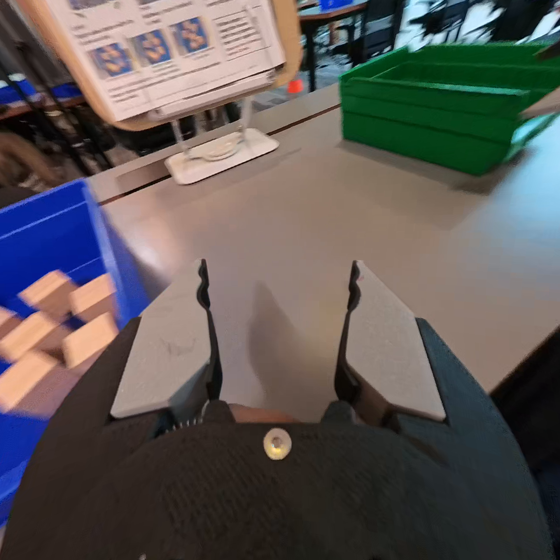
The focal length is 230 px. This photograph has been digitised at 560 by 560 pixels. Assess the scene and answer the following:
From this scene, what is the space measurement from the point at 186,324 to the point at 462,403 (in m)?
0.086

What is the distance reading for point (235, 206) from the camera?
39.3 centimetres

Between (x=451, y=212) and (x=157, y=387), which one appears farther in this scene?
(x=451, y=212)

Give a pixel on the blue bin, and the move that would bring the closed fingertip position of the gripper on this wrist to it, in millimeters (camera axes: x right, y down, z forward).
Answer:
(45, 230), offset (-301, -49, 150)

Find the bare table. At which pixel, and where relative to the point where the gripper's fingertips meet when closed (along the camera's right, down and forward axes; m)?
(303, 212), offset (0.035, -0.088, 0.202)

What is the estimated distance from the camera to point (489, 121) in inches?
11.47

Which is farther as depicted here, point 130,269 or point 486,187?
point 486,187

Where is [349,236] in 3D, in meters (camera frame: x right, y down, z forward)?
(0.091, -0.057, 0.308)

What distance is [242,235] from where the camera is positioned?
34.3 cm

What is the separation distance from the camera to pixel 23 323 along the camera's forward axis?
24.1 centimetres

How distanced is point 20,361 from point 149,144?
6.429 feet

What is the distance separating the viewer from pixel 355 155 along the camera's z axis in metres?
0.438

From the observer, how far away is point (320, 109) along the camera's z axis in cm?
61.5

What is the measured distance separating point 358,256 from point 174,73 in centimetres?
37.8

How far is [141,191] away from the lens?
480 millimetres

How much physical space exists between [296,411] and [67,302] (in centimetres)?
29.2

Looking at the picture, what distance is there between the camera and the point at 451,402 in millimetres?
61

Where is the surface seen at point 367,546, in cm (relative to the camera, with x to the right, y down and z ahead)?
(1.4, 4.3, 3.8)

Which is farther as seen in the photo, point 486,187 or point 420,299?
point 486,187
